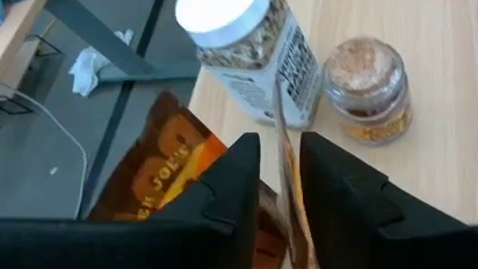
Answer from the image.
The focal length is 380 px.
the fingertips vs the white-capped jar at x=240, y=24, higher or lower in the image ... lower
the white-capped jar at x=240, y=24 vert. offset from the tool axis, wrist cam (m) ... up by 0.03
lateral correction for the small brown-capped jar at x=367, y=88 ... right
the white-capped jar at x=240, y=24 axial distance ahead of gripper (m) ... 0.06
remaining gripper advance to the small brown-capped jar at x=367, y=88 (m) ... 0.07
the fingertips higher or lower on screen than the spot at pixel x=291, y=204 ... higher
